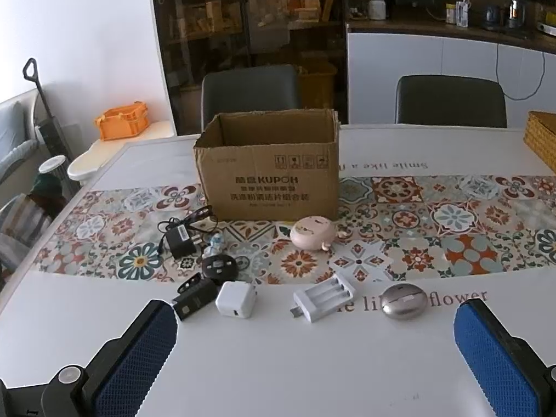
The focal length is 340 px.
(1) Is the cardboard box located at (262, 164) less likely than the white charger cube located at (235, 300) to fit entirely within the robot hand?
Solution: yes
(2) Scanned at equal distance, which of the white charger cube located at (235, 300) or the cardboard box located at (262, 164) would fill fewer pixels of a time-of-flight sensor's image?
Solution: the white charger cube
